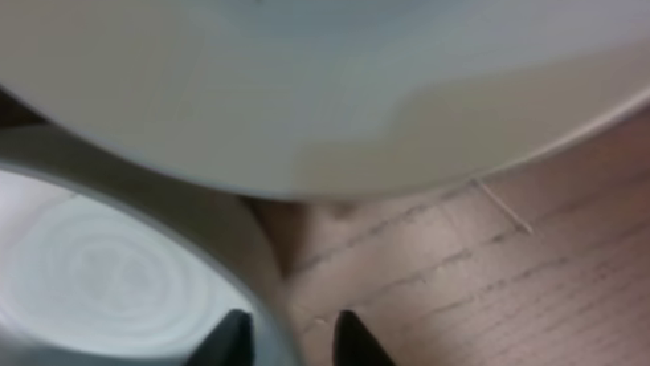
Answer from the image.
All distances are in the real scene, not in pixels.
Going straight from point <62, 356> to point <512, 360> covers 14 cm.
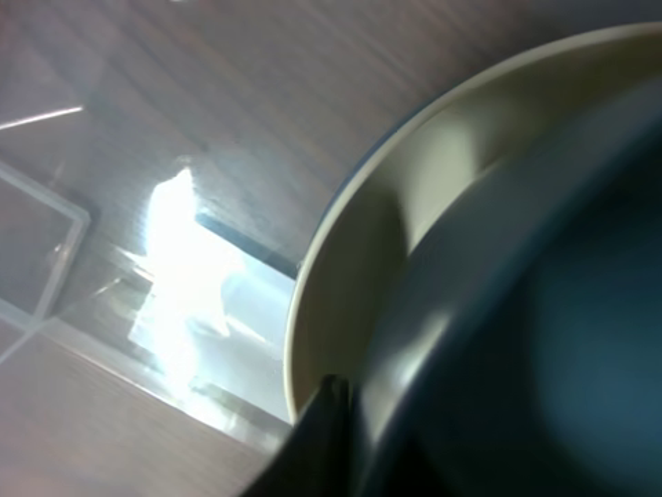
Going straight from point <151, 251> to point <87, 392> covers 9 cm.
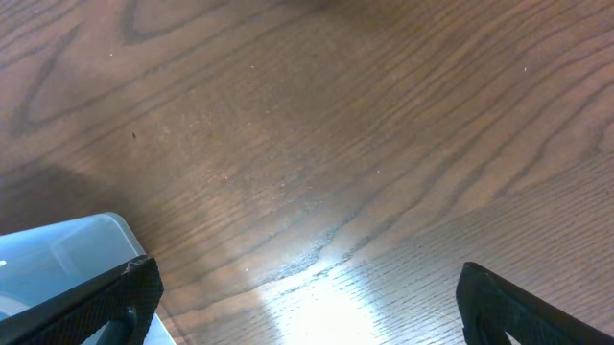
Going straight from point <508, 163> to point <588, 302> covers 13 cm.
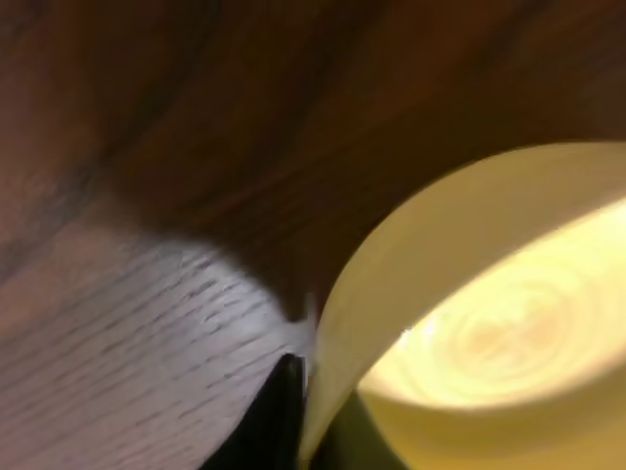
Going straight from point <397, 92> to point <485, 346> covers 7 cm.
